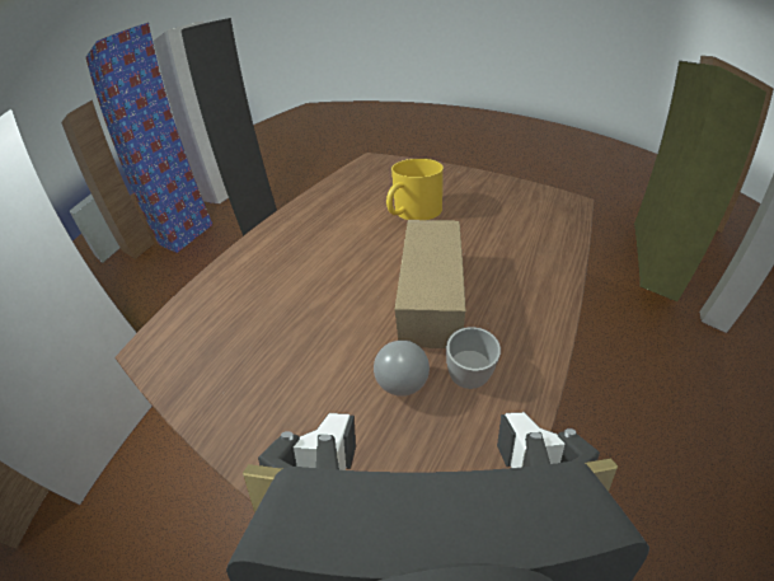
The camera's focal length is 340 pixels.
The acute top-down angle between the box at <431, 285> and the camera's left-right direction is 83 deg.
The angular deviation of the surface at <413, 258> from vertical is 90 deg.
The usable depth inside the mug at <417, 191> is 82 mm.
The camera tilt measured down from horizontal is 43 deg.
